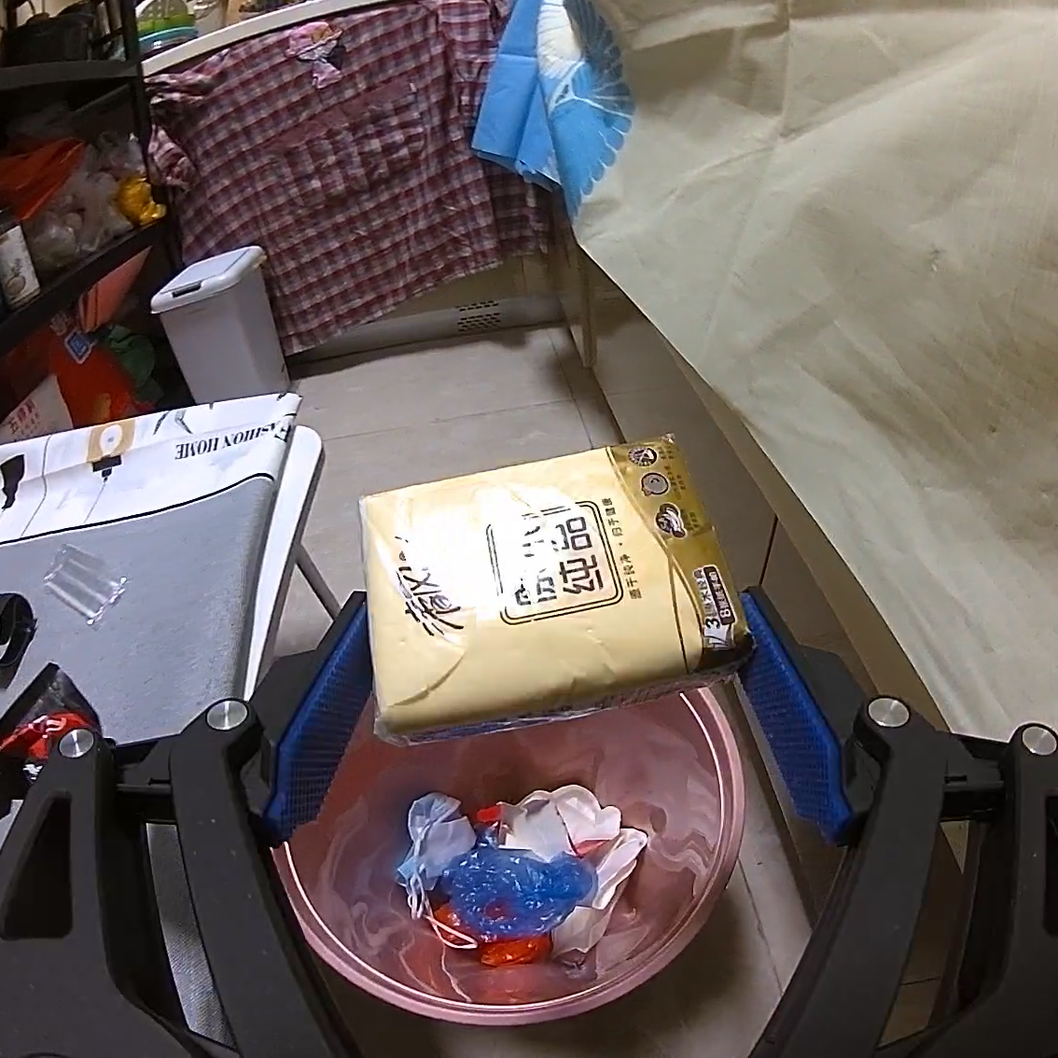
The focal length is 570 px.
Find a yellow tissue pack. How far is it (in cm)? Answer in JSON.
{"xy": [546, 574], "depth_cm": 10.6}
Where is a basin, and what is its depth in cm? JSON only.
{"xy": [704, 788], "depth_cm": 26.7}
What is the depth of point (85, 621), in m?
0.29
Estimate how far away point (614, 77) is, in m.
0.35
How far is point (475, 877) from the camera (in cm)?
31.5
